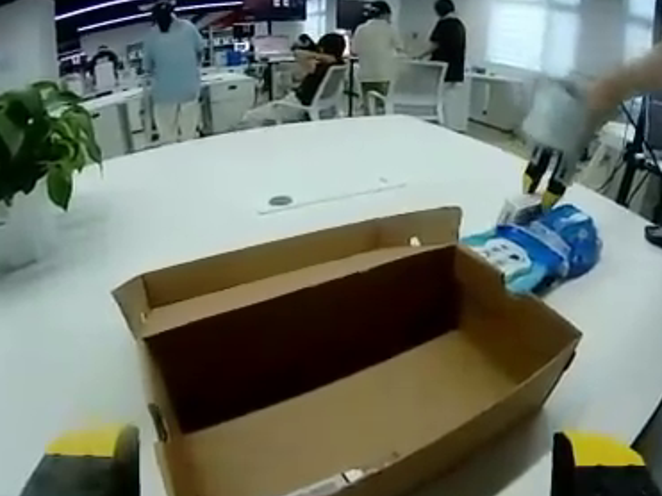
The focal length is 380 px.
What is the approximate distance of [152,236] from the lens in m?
0.548

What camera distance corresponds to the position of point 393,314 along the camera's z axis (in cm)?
33.9

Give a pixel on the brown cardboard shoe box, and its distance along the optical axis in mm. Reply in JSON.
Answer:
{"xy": [348, 366], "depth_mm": 327}

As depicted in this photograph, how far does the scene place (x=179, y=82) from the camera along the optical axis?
243.4cm

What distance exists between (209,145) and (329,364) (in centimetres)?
84.5

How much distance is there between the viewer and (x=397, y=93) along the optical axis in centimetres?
267.0

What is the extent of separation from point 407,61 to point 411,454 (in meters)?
2.850

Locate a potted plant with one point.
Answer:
(0,152)

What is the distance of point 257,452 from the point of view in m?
0.252

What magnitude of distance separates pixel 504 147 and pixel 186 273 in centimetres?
393.4

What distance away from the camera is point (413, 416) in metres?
0.279

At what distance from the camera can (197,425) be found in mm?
269

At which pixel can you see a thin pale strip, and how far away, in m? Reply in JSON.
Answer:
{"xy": [295, 495], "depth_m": 0.199}

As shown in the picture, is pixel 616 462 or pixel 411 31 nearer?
pixel 616 462

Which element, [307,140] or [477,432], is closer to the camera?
[477,432]

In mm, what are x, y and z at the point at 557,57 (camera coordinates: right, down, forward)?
(2802, -2426, 3650)

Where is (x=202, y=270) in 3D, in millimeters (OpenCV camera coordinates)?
(-142, 24, 399)

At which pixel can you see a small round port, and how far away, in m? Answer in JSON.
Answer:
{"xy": [279, 200], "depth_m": 0.650}

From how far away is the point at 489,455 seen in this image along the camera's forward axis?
0.242 meters

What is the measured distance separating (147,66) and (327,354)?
109.50 inches

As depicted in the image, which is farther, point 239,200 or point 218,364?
point 239,200
